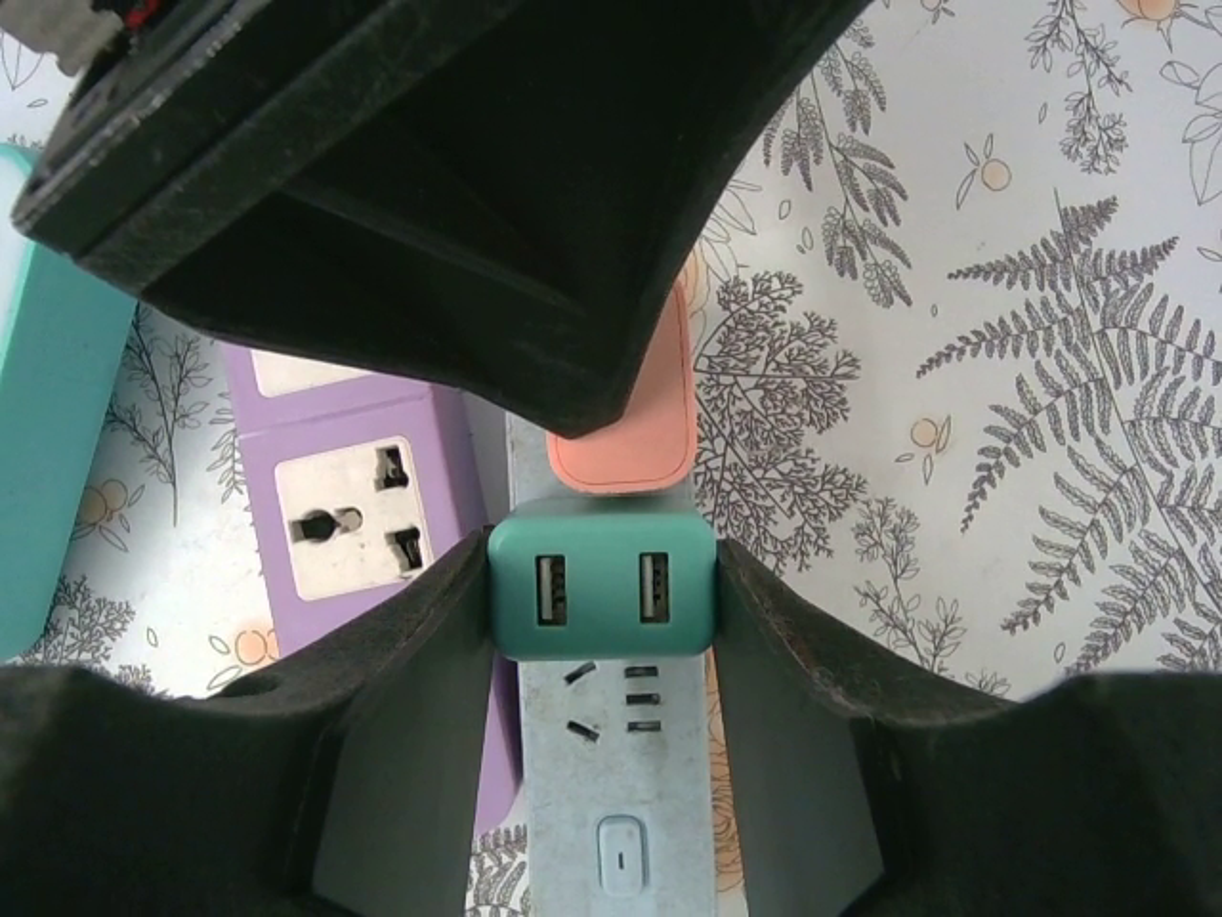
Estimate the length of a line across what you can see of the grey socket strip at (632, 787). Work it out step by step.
Actual size ≈ 4.3 cm
Endpoints: (527, 793), (710, 784)
Size in the image = √((710 - 527)² + (793 - 784)²) = 183 px
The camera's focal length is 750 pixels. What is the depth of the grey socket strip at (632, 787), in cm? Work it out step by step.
Depth = focal length × actual size / size in the image = 750 × 4.3 / 183 = 17.6 cm
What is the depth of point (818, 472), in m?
0.203
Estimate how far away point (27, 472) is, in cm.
18.2
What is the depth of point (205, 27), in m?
0.054
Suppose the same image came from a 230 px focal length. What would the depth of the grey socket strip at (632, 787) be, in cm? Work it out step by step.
Depth = focal length × actual size / size in the image = 230 × 4.3 / 183 = 5.4 cm
